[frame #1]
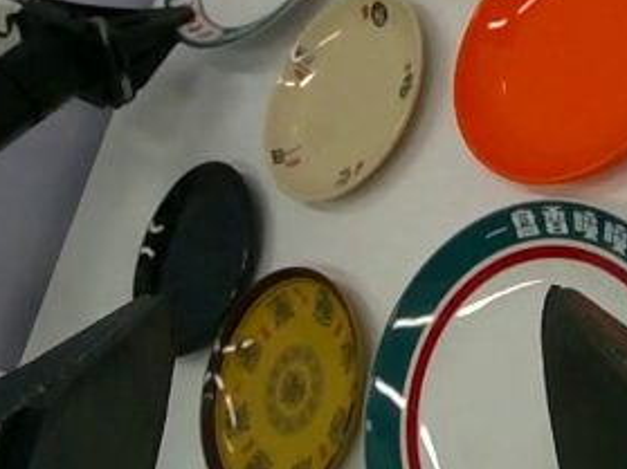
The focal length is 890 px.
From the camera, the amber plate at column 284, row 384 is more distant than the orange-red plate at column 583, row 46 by 12 cm.
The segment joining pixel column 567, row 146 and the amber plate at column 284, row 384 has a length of 24 cm.
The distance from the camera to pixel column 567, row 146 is 44 cm.
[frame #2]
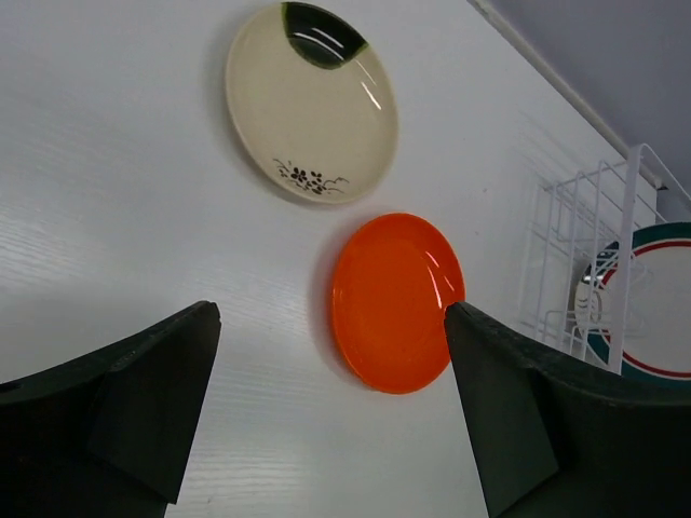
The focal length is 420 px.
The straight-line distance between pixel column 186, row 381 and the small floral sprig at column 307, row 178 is 22 cm.
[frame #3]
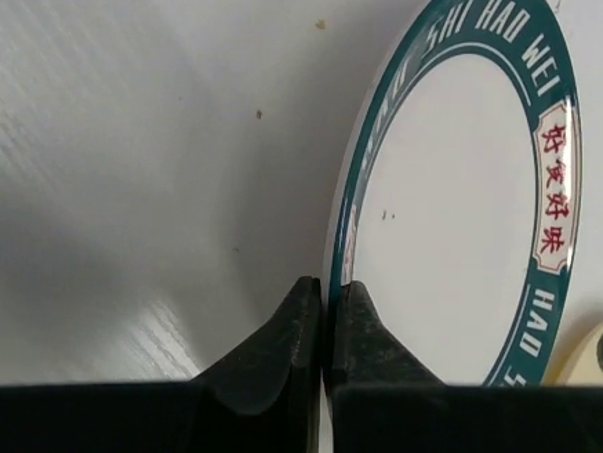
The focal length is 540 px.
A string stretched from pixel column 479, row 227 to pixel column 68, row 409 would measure 22 cm.
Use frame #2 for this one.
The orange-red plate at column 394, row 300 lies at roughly 36 cm from the camera.
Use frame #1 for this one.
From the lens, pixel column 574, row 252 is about 42 cm away.
